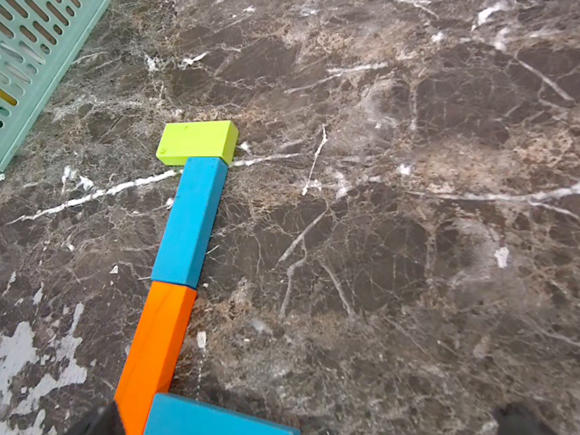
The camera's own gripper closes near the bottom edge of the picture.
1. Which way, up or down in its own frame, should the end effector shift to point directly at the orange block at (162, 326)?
Move the gripper down.
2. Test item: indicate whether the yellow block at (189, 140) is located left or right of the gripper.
From what I can see, left.
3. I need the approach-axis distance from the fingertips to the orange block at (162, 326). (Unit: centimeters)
12.6 cm forward.
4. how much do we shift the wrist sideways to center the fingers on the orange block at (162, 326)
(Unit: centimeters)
Around 9.4 cm left.
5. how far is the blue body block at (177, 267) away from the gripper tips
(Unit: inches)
The gap is 7.4 in.
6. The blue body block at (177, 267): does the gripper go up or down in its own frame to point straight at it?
The gripper should go down.
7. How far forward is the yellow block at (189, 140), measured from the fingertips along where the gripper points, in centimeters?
22.9 cm more.
